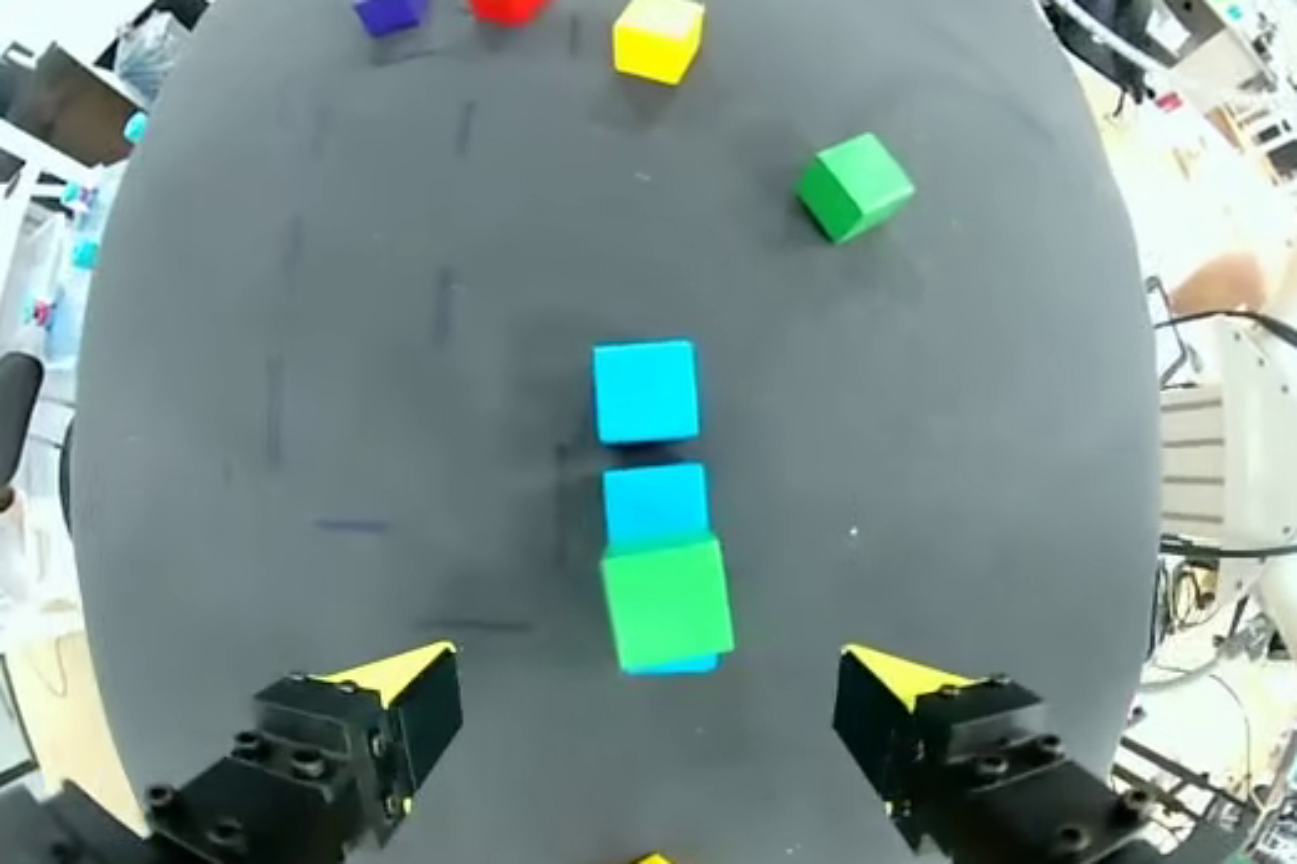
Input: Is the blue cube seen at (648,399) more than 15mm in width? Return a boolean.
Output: true
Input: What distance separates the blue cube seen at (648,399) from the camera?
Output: 160mm
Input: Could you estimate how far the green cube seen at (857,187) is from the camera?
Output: 162mm
